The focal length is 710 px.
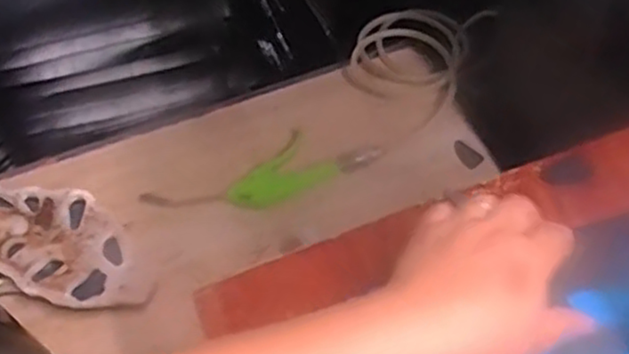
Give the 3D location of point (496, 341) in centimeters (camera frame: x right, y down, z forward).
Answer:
(9.1, 8.2, 35.4)

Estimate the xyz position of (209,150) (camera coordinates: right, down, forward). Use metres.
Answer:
(-0.130, -0.033, 0.875)

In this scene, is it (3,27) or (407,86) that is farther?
(3,27)

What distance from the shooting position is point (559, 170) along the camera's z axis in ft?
1.680

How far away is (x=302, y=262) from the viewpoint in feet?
1.604

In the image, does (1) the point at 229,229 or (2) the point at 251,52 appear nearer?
(1) the point at 229,229

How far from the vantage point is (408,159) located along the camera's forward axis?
2.685ft

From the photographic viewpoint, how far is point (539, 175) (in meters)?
0.513

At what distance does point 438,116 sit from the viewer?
853 mm

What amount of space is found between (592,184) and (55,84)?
780 millimetres

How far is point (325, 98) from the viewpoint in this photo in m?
0.915

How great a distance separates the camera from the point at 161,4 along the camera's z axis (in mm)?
1057

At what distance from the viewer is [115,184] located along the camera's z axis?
85.4 cm

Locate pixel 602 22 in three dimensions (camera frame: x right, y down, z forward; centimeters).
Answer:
(24.2, -13.0, 58.6)

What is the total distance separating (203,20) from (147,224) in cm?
38.1

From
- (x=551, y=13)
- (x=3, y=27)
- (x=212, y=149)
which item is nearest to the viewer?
(x=551, y=13)

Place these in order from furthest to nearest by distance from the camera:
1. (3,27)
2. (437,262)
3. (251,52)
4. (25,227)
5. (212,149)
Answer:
(251,52) → (3,27) → (212,149) → (25,227) → (437,262)

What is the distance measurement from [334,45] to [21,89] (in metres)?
0.555

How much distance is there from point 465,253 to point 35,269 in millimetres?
536

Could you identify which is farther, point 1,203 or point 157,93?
point 157,93

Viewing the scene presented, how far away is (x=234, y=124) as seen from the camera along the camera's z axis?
893 millimetres

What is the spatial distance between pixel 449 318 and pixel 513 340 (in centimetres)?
4.0

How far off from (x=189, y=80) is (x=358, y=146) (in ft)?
1.191
